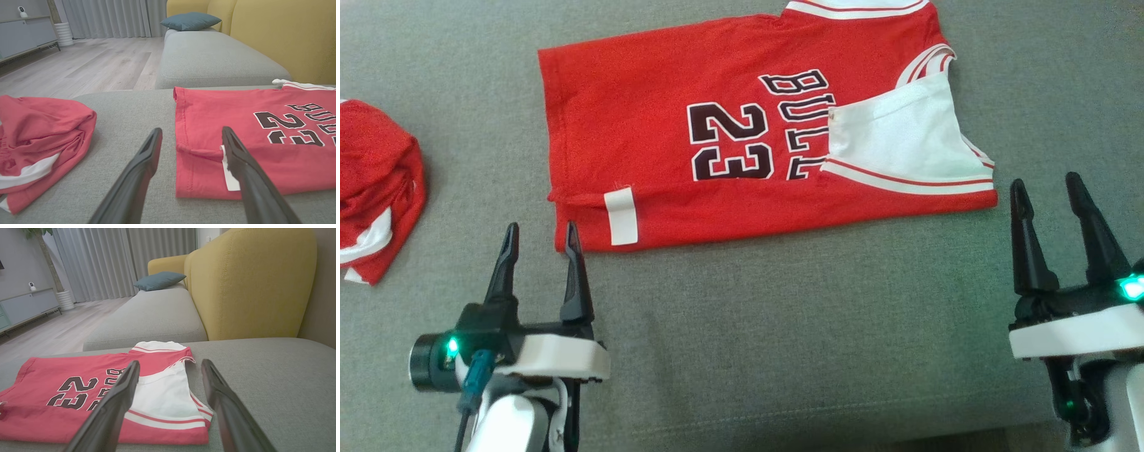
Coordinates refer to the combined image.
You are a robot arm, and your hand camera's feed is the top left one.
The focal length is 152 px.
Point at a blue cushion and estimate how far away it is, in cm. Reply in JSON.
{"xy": [191, 20], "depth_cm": 145.4}
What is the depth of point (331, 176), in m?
0.165
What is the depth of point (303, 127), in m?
0.245
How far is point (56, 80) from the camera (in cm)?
136.4
